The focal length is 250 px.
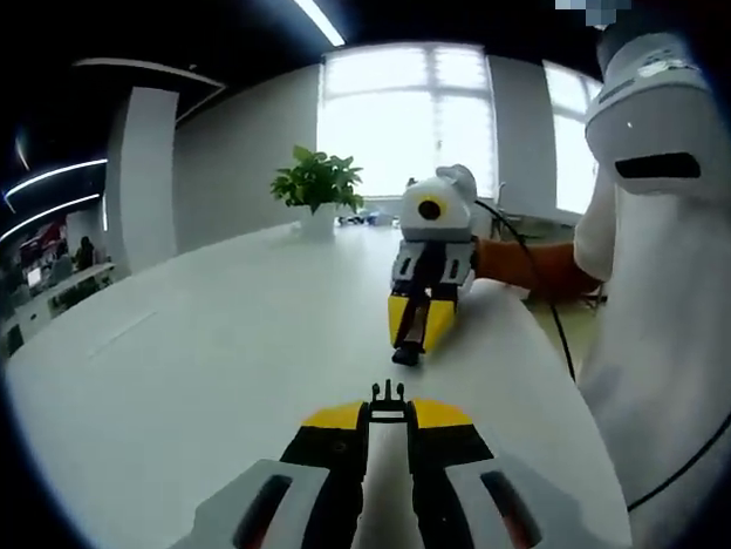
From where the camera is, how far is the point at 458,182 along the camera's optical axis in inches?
9.48

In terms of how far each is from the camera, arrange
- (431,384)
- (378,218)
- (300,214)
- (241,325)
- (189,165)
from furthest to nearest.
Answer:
(189,165)
(378,218)
(300,214)
(241,325)
(431,384)

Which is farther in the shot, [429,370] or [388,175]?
[388,175]

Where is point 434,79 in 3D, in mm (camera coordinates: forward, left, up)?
(1876, -651, 1990)

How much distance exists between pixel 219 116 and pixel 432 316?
365.0 centimetres

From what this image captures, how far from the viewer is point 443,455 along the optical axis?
59mm

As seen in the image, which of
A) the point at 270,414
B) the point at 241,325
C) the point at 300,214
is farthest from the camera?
the point at 300,214

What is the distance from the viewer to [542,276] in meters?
0.305

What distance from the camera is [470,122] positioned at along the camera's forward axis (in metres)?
1.939

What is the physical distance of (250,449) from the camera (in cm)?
11.7

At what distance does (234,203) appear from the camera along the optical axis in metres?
2.646

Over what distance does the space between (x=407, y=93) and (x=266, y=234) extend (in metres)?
2.041

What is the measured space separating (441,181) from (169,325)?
0.400 meters

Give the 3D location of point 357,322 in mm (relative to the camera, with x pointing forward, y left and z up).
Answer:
(285, 9, -55)

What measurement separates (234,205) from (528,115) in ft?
11.098

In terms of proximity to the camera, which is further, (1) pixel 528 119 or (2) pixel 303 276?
(1) pixel 528 119

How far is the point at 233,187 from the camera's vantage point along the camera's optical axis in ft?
8.497

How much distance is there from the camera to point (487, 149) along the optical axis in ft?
6.478

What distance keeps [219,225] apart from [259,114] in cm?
147.0

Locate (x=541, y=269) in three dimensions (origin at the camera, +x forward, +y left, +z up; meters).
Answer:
(0.308, -0.265, 0.011)

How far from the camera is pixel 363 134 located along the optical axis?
2224mm

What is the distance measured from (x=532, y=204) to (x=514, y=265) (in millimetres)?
2214

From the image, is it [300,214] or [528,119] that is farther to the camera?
[528,119]
